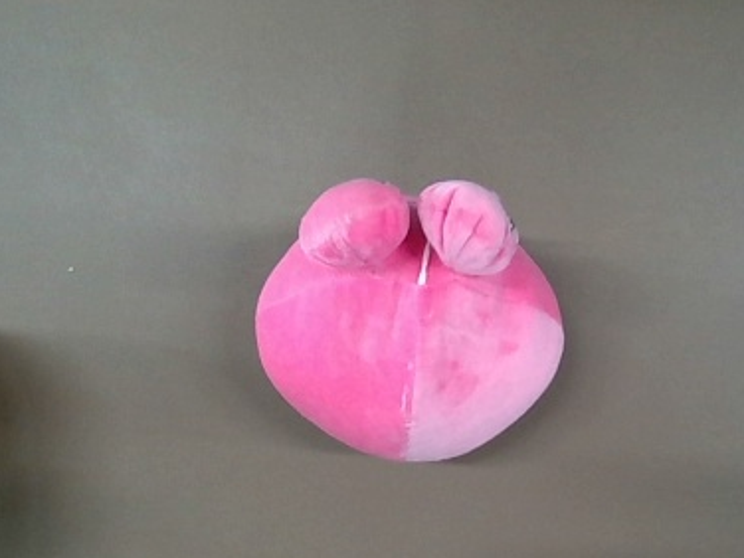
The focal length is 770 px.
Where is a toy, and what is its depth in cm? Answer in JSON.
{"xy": [412, 323], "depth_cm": 41.2}
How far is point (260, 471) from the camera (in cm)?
56.6
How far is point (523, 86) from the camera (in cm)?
51.9
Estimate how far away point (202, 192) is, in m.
0.534
